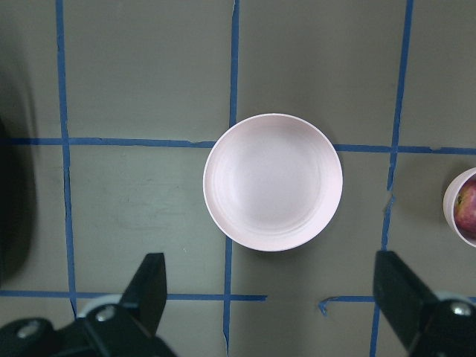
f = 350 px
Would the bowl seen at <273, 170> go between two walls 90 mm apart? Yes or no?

No.

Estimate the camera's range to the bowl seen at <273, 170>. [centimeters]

~50.9 cm.

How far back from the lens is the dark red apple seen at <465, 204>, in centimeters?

~48.9 cm.

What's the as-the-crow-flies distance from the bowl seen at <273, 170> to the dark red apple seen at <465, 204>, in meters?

~0.274 m.

